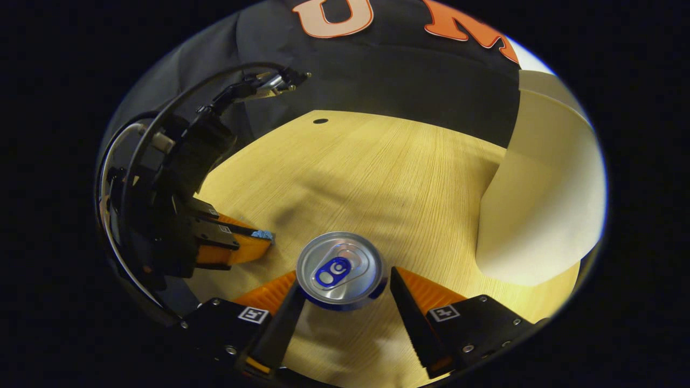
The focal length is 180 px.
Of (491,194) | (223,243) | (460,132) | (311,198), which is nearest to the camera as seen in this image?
(223,243)

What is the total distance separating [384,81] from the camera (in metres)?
0.44

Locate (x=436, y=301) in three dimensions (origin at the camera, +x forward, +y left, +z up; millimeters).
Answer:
(78, -56, -73)

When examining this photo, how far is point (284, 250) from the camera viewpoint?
0.23m

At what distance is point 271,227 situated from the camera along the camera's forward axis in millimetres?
259

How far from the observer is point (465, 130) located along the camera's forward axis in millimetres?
428

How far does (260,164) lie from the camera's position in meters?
0.40

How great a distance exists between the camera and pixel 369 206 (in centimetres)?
27.6

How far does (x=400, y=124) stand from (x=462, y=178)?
31.1 centimetres

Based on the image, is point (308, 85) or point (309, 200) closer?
point (309, 200)

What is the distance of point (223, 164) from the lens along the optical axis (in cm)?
43.1

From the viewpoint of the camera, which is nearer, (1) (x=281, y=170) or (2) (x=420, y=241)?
(2) (x=420, y=241)

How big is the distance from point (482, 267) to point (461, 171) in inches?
9.53

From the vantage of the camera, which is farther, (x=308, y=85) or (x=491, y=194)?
(x=308, y=85)

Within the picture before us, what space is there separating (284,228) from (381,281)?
195 mm

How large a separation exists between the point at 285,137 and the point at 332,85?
328 millimetres

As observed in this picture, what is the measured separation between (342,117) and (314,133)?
17.3 centimetres

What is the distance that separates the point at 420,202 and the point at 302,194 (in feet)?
0.68

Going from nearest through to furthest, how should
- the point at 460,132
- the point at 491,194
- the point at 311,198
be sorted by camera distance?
the point at 491,194
the point at 311,198
the point at 460,132

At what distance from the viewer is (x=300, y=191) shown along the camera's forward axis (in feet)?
1.04

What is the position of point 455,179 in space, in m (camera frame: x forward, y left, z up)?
(0.302, -0.224, 0.043)

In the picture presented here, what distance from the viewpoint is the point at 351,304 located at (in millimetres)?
96

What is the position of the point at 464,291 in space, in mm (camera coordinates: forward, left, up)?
(156, -158, -141)
